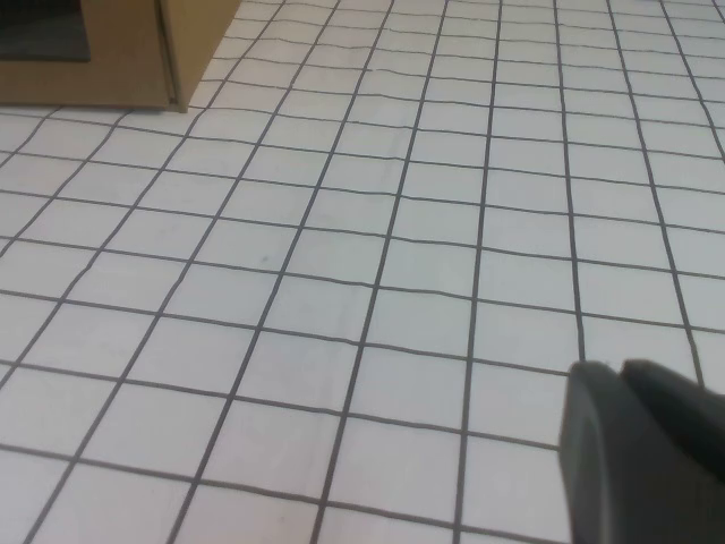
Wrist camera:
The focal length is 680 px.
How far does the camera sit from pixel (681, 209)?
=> It's about 385 mm away.
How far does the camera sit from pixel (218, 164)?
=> It's about 419 mm away.
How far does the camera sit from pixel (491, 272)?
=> It's about 344 mm away.
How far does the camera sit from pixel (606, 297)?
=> It's about 330 mm away.
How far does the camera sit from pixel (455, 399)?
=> It's about 284 mm away.
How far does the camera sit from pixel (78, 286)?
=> It's about 337 mm away.
